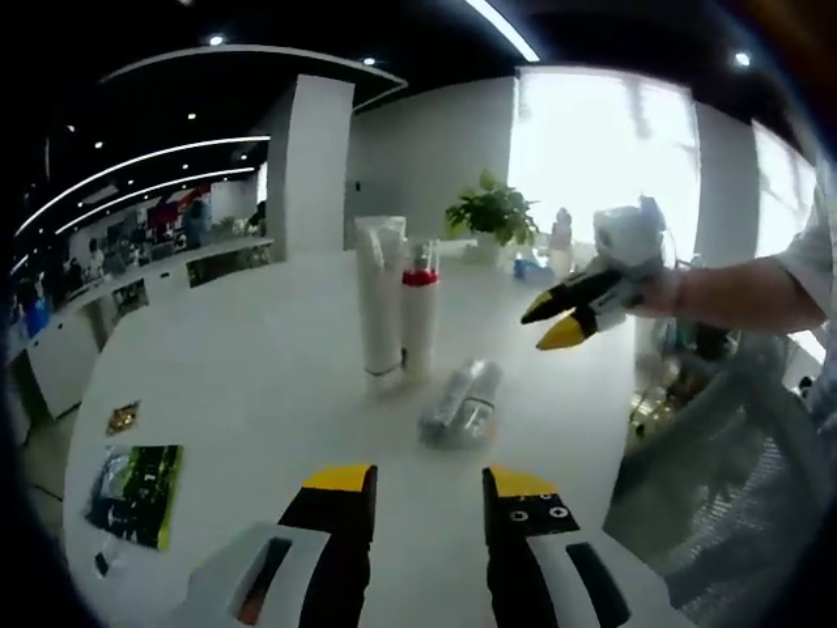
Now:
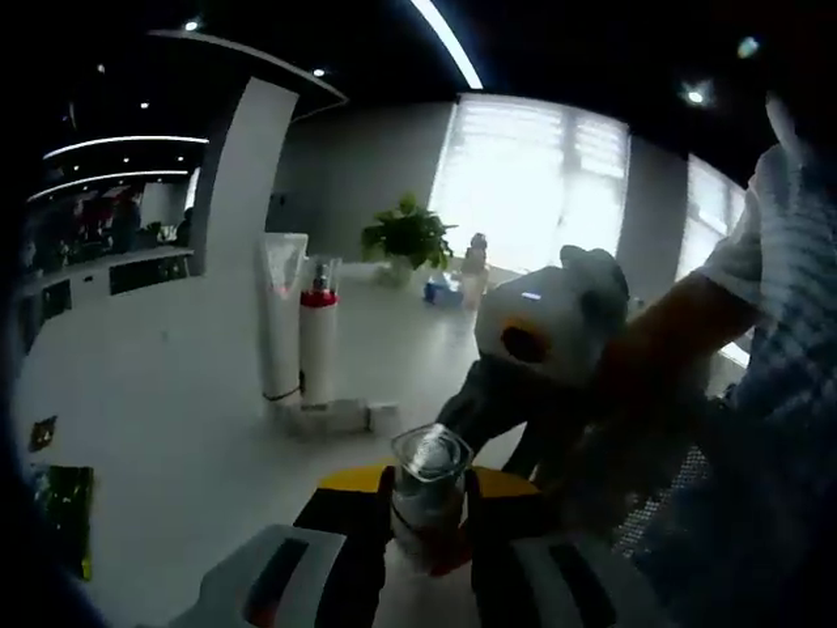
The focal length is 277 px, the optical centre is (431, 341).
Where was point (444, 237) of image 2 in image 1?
[528, 213]
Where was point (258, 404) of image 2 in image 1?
[360, 380]
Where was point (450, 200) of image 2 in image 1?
[524, 176]
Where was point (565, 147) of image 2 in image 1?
[633, 116]
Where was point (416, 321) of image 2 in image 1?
[508, 297]
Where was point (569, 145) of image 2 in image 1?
[637, 114]
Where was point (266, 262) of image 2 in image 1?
[368, 244]
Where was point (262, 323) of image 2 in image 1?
[367, 302]
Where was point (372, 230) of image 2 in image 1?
[455, 209]
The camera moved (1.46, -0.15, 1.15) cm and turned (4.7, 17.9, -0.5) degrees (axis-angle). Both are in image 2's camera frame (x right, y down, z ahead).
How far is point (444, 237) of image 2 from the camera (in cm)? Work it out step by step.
Match in image 1: (528, 213)
Lens distortion: too large to triangulate
Depth by eye: about 108.2 cm
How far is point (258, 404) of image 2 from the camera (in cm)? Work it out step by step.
Match in image 1: (360, 380)
Lens distortion: too large to triangulate
Depth by eye: about 26.6 cm
